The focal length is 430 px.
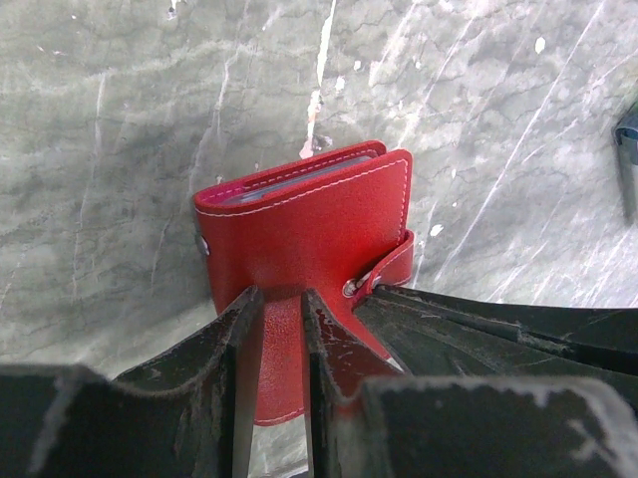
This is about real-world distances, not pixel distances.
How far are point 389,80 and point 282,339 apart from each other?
103mm

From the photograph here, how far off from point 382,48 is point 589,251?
0.908ft

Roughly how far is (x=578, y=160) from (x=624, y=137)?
38 millimetres

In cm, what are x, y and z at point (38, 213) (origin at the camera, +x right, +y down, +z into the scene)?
(-7.4, -0.7, 11.0)

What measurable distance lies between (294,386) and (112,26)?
0.14 meters

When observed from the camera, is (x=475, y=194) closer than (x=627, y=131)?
Yes

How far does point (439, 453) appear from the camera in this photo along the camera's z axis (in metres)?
0.03

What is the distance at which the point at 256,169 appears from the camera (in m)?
0.14

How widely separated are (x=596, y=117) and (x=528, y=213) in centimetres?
6.7

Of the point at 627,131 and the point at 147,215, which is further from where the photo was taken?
the point at 627,131

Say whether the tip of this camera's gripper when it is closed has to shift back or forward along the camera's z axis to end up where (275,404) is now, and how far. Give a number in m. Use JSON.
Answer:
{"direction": "forward", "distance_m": 0.023}

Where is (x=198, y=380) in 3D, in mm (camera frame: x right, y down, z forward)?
(-19, 23, 68)

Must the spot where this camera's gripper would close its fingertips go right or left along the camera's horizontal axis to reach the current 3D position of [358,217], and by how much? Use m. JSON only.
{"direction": "right", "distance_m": 0.027}

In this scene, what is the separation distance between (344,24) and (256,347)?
10.9cm

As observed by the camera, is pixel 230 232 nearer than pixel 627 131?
Yes

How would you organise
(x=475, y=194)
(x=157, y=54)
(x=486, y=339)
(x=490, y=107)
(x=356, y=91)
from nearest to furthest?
(x=157, y=54) → (x=486, y=339) → (x=356, y=91) → (x=490, y=107) → (x=475, y=194)

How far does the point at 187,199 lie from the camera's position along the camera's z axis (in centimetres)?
13.3

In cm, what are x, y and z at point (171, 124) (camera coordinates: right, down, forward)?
(-4.2, -3.2, 12.0)

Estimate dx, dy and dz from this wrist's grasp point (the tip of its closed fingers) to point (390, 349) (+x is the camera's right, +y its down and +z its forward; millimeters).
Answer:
(39, 22, 10)

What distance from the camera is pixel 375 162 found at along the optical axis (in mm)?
143

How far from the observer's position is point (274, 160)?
145 millimetres

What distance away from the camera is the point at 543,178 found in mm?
252

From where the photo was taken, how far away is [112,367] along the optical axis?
0.14m

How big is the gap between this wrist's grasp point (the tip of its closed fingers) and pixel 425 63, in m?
0.10

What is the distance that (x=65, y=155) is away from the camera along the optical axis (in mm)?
108

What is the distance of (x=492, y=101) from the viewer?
197mm

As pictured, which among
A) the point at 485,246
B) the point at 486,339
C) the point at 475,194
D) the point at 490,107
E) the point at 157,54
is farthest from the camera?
the point at 485,246
